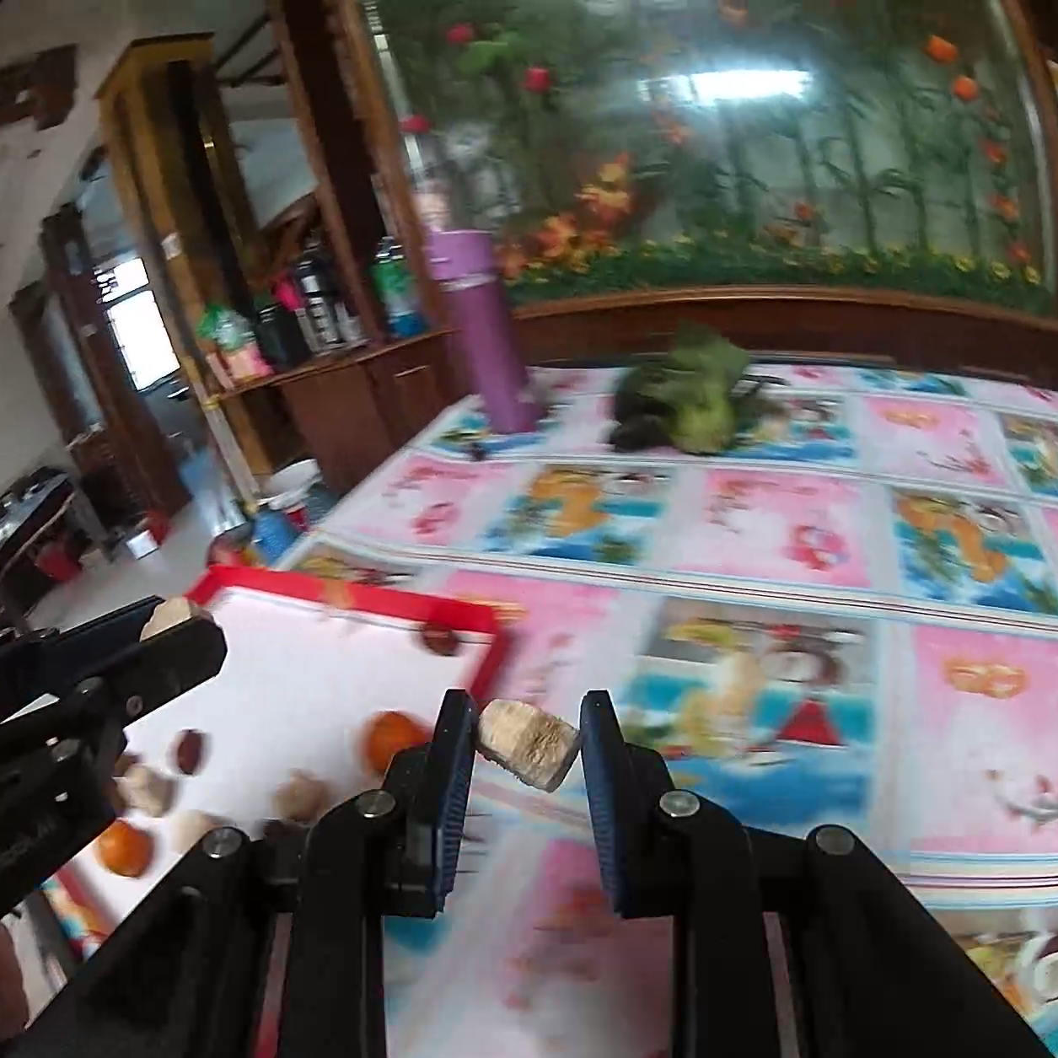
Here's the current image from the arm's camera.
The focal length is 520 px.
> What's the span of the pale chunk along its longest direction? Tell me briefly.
Around 23 millimetres long.
